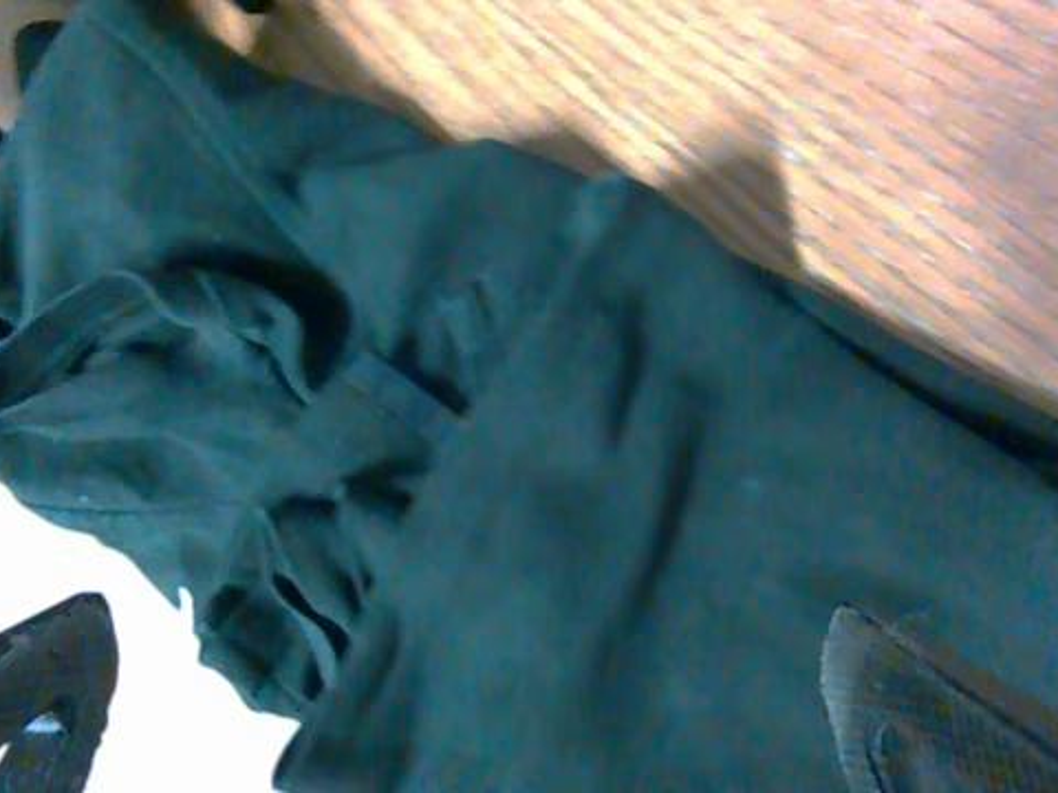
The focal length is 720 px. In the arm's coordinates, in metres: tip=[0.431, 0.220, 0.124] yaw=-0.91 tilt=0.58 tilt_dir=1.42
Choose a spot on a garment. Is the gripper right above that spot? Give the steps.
Garment: at (395, 377)
Spot straight below the gripper: (641, 511)
Offset right in the picture ≈ -0.070 m
Offset up in the picture ≈ 0.037 m
Picture right, in the arm's axes = (cos(yaw), sin(yaw)) = (cos(-0.91), sin(-0.91)) = (0.614, -0.790)
Picture up, in the arm's axes = (-sin(yaw), cos(yaw)) = (0.790, 0.614)
Move = offset right × picture right + offset up × picture up = -0.070 × (0.614, -0.790) + 0.037 × (0.790, 0.614) = (-0.014, 0.078) m
Target = tip + move = (0.431, 0.220) + (-0.014, 0.078) = (0.417, 0.298) m
Length of the move = √((-0.014)² + 0.078²) = 0.079 m
Lined up (within 0.02 m)? 0.079 ≥ 0.02, so no
